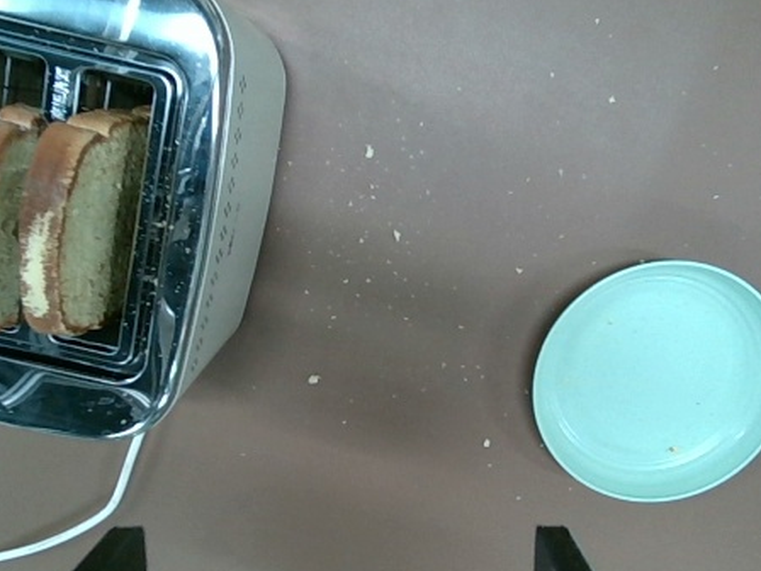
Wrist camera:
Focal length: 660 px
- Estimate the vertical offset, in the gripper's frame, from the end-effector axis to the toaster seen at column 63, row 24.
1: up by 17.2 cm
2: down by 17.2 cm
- 1: up by 17.2 cm
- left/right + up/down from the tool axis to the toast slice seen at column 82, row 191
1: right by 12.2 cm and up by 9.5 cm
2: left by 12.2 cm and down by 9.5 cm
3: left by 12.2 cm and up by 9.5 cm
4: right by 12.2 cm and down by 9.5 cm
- 3: left by 12.2 cm and up by 9.5 cm
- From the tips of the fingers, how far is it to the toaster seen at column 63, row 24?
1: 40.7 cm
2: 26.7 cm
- 2: 26.7 cm
